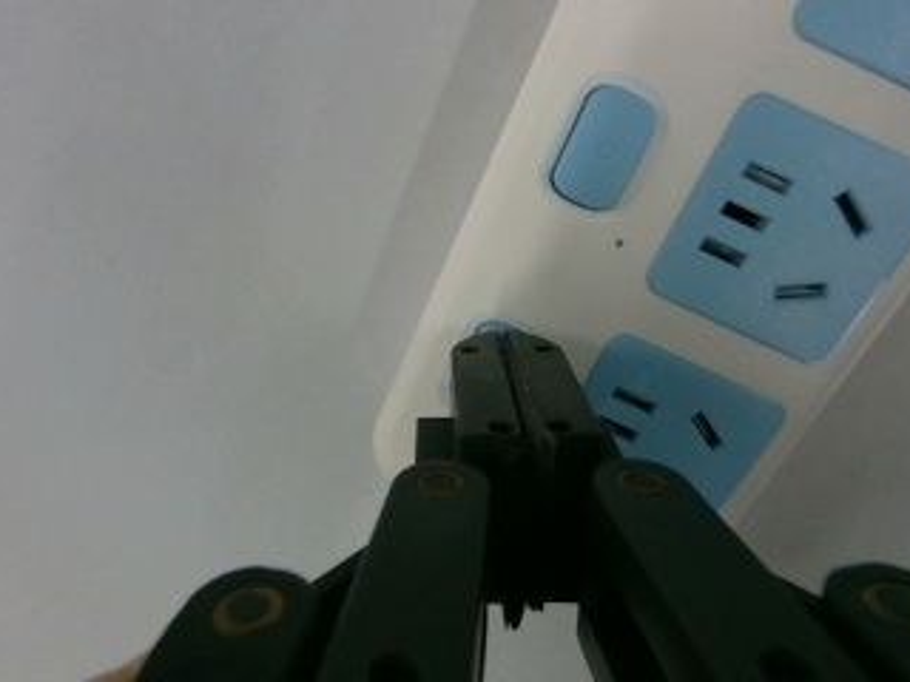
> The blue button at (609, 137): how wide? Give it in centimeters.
1.2 cm
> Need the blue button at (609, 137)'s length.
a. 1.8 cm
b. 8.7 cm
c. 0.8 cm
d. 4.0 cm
a
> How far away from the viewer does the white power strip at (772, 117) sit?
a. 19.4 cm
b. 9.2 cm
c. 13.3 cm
b
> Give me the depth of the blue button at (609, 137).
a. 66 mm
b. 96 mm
b
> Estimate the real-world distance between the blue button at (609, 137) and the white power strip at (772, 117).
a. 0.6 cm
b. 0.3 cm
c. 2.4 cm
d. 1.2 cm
c
